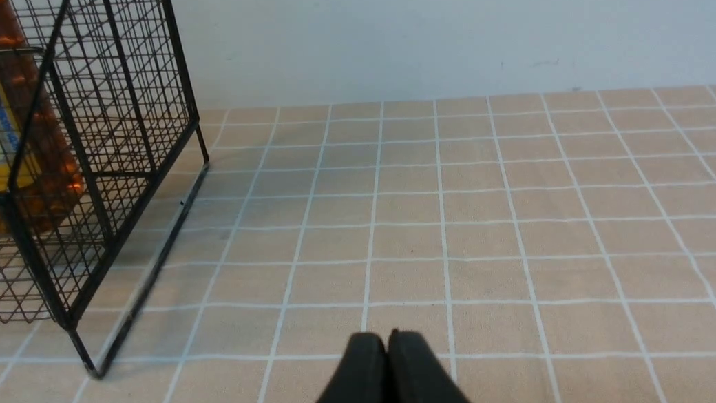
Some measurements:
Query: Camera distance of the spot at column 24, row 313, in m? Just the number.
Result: 0.380
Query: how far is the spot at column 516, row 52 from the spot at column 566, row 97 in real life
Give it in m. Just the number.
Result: 0.061
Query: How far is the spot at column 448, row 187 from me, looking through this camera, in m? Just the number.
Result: 0.455
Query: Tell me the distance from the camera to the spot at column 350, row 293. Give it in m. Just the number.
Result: 0.370
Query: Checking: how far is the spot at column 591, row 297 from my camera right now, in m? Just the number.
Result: 0.348
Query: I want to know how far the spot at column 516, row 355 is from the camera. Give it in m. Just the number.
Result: 0.319
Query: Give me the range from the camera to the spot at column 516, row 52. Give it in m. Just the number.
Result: 0.554
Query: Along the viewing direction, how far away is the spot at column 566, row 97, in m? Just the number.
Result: 0.559
